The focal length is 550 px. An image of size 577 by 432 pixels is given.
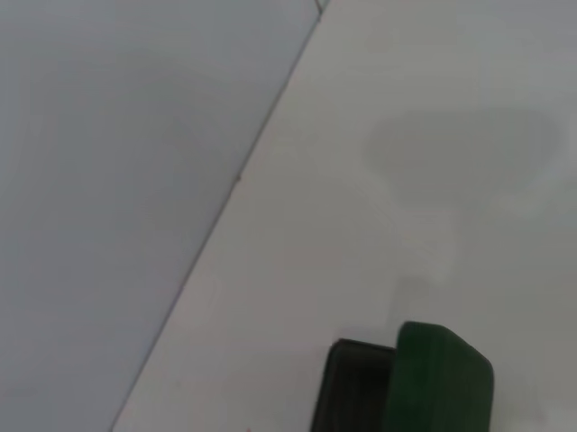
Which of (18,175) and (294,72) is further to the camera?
(294,72)

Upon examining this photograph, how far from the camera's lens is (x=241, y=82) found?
0.33 m

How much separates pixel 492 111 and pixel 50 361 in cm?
26.8

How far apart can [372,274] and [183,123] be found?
13.1cm

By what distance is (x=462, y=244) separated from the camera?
286mm

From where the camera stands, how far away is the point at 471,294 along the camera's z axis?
10.75 inches

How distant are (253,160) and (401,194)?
0.330 feet

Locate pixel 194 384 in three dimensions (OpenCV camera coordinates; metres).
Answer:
(-0.049, 0.092, 0.305)

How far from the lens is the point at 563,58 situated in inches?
12.29

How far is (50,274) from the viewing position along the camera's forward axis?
0.25m

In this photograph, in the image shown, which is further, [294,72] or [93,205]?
[294,72]

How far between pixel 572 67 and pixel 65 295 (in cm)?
29.4

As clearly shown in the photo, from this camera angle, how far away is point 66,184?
24.5 centimetres

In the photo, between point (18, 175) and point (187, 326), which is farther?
point (187, 326)

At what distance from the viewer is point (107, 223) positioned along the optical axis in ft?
0.89

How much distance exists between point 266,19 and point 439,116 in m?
0.12

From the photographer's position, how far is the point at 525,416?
24.3 centimetres

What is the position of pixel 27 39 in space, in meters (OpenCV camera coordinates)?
(-0.100, -0.070, 0.217)

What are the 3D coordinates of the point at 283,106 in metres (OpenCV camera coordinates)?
(0.001, -0.075, 0.367)

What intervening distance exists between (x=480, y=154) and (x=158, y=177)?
0.578 ft

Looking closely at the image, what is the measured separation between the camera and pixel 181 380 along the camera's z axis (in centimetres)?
30.9
